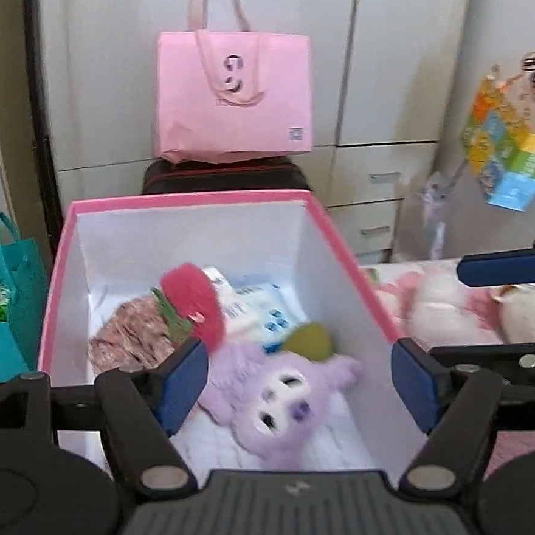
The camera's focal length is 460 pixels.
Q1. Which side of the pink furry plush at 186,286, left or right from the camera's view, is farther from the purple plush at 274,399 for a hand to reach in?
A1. Left

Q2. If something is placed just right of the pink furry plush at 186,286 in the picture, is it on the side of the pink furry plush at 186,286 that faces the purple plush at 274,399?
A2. Yes

